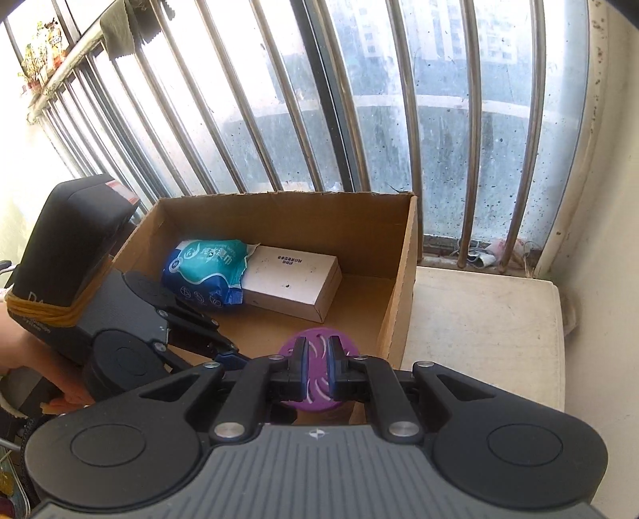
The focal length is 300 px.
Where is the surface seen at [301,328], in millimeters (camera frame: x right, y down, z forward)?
(-17, 52, 271)

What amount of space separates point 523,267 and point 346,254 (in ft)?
1.911

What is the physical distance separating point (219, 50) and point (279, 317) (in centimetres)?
51.5

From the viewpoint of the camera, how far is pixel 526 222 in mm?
583

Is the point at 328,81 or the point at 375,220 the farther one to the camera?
the point at 328,81

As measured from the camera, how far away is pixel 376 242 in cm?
24.2

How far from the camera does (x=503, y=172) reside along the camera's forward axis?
1.722ft

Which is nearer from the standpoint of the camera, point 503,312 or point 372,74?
point 503,312

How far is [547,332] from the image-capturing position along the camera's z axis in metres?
0.201

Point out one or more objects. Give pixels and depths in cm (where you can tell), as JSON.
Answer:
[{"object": "can", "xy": [316, 403]}, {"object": "white ledge", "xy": [479, 327], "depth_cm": 22.6}, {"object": "box", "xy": [280, 216], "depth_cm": 25.2}]

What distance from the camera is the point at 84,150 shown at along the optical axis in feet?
2.786

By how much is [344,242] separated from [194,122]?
0.626 metres

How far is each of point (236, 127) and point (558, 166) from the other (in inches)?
28.83

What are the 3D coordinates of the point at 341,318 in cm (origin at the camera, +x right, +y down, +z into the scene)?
(1.9, 4.2, 26.7)

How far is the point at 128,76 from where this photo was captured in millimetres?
535

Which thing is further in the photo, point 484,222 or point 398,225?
point 484,222

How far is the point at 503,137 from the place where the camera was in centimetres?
45.7

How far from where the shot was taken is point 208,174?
2.558 feet
